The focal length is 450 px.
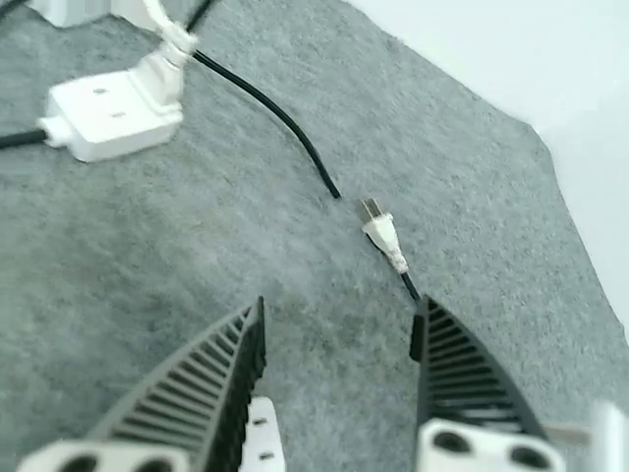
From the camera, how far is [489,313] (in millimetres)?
268

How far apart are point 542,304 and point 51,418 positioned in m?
0.301

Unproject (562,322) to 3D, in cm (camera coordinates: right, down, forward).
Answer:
(18.6, 6.4, 32.3)

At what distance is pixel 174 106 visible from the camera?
171 millimetres

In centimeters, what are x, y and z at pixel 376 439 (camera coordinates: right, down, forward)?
(3.0, 8.5, 18.5)

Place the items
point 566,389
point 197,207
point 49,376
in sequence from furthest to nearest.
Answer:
1. point 566,389
2. point 197,207
3. point 49,376

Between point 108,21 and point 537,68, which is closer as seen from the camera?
point 108,21

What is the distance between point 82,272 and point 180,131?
0.070 m

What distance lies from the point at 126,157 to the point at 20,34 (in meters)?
0.056

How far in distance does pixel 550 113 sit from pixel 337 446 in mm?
426

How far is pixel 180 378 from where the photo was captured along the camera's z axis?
8.9 centimetres

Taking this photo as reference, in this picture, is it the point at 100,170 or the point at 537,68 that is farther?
the point at 537,68

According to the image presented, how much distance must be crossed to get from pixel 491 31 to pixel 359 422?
34.9 centimetres

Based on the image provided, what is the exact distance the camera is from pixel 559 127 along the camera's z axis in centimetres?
46.0

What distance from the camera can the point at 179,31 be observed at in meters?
0.153

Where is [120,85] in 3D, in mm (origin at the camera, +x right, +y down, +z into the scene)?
(-67, -53, 163)

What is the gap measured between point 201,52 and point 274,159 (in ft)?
0.188

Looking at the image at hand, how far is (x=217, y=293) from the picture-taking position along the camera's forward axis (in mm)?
172

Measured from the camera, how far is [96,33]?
179 millimetres

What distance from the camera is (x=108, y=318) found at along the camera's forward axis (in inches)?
5.65

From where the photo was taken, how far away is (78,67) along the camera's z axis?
0.553ft

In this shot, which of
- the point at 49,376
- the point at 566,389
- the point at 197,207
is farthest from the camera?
the point at 566,389

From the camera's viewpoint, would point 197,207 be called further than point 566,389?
No
